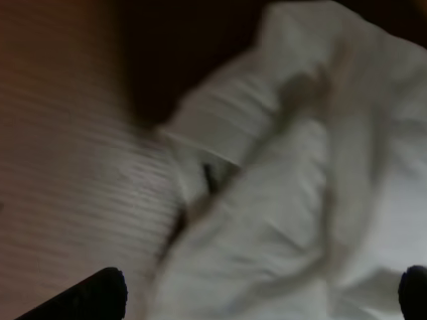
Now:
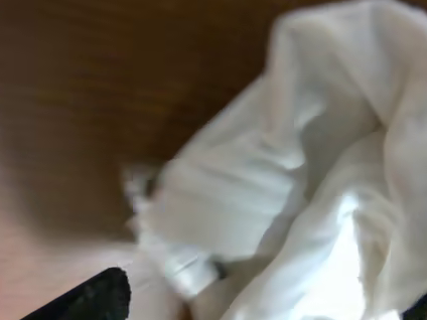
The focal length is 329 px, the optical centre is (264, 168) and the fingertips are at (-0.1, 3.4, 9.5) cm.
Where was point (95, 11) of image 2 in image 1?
out of view
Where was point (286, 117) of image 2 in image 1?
[268, 69]
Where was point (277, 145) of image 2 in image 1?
[259, 85]
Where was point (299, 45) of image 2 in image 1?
[279, 28]
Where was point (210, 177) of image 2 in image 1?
[217, 102]
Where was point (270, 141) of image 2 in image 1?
[255, 81]
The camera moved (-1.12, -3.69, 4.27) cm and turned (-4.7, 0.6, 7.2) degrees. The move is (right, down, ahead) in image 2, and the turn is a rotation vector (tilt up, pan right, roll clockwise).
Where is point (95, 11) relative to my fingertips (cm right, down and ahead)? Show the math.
Same point in image 1: out of view, so can't triangulate
Estimated depth ≈ 8.1 cm
Right of the camera = (x - centre x) × depth / focal length = (95 - 264) × 8.1 / 329 = -4.2 cm
Down from the camera = (y - centre y) × depth / focal length = (11 - 168) × 8.1 / 329 = -3.9 cm
From the fingertips = (right, down, depth) - fingertips = (-4.2, -3.9, 8.1) - (-0.1, 3.4, 9.5) = (-4.1, -7.3, -1.4) cm
If I closed now, would that point be between the fingertips? no
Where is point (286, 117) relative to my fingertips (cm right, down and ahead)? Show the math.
Same point in image 1: (268, 69)
Lens distortion: small
With the camera's turn undone = (268, 69) rotated by (4.7, -0.6, -7.2) degrees = (250, 39)
Shift in y = 39 - 117 = -78 px
Pixels from centre = 39 - 168 = -129 px
Depth = (focal length × move down - pixels from centre × move ahead) / shift = (329 × (-3.69) - (-129) × 4.27) / (-78) = (-1214.01 - (-550.83)) / (-78) = -663.18 / (-78) = 8.5 cm
Right of the camera = (x - centre x) × depth / focal length = (286 - 264) × 8.5 / 329 = 0.6 cm
Down from the camera = (y - centre y) × depth / focal length = (117 - 168) × 8.5 / 329 = -1.3 cm
From the fingertips = (right, down, depth) - fingertips = (0.6, -1.3, 8.5) - (-0.1, 3.4, 9.5) = (0.7, -4.7, -1.0) cm
If I closed now, would that point be between the fingertips? no
